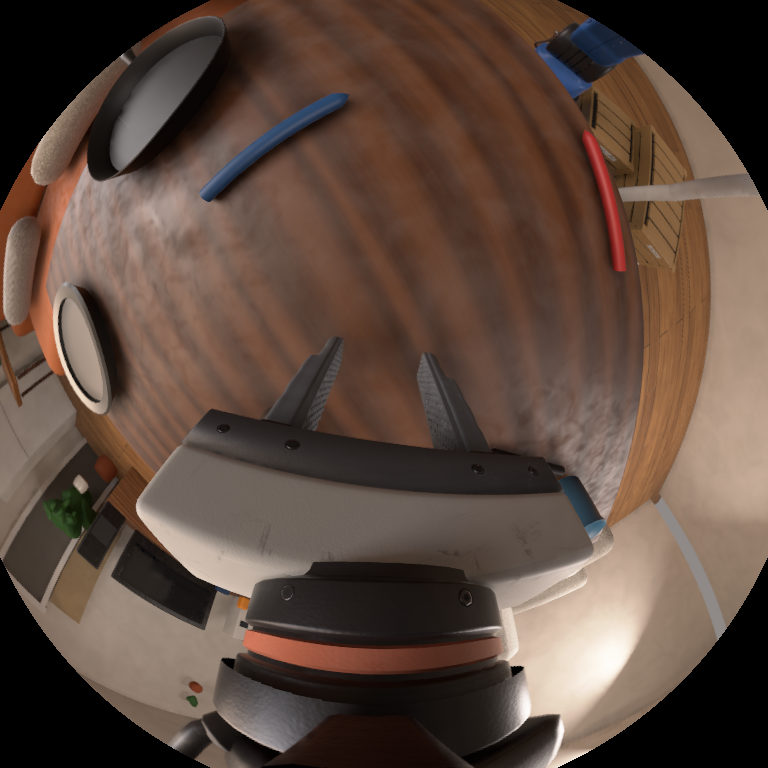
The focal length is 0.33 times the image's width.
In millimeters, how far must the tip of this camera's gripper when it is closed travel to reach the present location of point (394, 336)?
23

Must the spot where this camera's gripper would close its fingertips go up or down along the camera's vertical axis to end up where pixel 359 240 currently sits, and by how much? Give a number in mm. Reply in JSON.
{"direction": "up", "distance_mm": 91}

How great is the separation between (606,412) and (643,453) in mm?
2604

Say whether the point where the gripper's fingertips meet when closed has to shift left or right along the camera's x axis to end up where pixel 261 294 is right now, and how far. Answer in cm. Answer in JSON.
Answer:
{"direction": "left", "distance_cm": 10.5}

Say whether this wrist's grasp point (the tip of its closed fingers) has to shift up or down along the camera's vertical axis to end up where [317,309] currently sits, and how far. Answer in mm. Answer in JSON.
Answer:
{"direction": "up", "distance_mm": 42}

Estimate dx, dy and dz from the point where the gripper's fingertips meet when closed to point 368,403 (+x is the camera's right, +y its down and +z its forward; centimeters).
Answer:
(-1.3, 4.0, 4.0)

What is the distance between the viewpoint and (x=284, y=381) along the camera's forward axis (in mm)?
237

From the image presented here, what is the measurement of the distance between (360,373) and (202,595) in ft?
11.451

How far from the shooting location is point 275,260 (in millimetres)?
182

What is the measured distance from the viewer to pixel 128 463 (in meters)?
1.675

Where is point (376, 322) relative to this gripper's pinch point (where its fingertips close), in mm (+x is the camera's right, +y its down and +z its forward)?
(-4, -30, 1)

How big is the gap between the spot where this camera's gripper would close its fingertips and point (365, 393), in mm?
48

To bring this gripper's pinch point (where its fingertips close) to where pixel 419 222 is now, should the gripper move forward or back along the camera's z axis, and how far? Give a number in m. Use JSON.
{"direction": "back", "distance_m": 0.039}

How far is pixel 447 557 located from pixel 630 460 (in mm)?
2793

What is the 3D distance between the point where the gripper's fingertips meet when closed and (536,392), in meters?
0.171

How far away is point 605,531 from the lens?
94.3 centimetres

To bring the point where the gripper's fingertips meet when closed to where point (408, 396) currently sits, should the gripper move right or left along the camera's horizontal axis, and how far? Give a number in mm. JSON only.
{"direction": "right", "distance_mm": 26}

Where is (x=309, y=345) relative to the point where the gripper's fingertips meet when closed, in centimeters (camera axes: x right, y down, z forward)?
(-6.4, -1.3, 1.2)

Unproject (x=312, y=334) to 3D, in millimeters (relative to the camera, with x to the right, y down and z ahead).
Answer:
(-63, -43, 214)

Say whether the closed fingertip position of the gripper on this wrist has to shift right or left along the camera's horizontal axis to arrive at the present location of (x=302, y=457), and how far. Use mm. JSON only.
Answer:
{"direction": "left", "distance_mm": 21}
